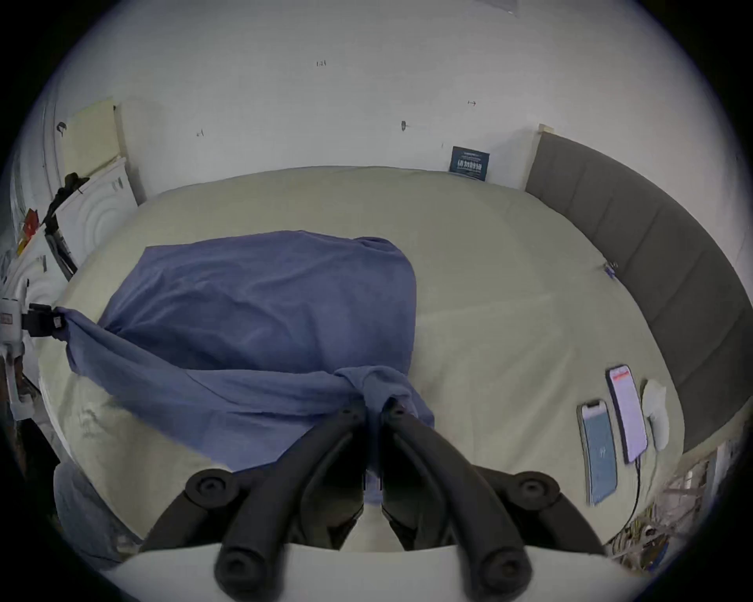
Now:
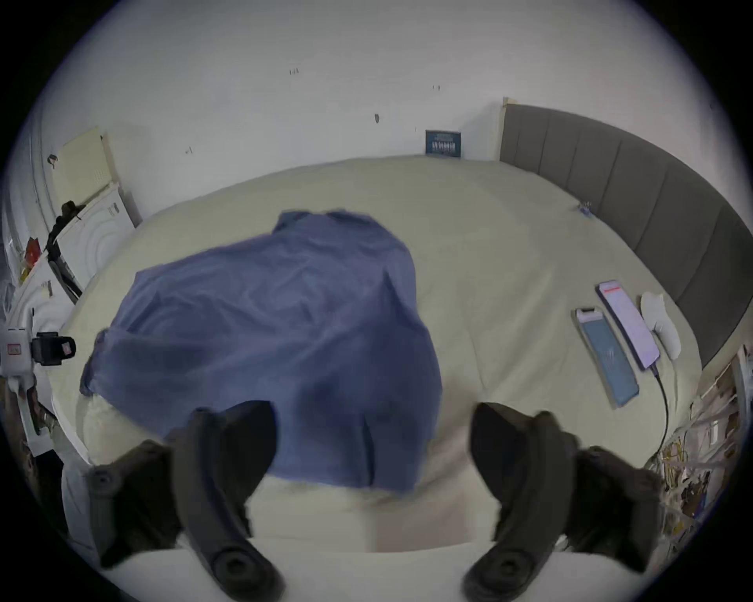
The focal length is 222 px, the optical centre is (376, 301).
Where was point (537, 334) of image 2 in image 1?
[539, 434]
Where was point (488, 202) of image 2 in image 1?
[512, 246]
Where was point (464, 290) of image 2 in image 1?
[475, 375]
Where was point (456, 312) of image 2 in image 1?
[461, 404]
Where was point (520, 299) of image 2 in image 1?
[531, 390]
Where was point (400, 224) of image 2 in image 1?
[414, 266]
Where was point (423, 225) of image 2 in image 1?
[439, 272]
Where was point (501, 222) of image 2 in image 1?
[524, 278]
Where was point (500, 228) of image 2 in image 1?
[523, 286]
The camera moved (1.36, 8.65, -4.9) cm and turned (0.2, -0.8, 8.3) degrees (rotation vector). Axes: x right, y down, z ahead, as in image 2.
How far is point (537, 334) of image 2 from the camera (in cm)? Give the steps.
In image 1: (539, 434)
Lens distortion: too large to triangulate
Depth by eye: about 23.0 cm
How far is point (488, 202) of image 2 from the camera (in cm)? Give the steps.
In image 1: (512, 246)
Lens distortion: too large to triangulate
Depth by eye: about 50.5 cm
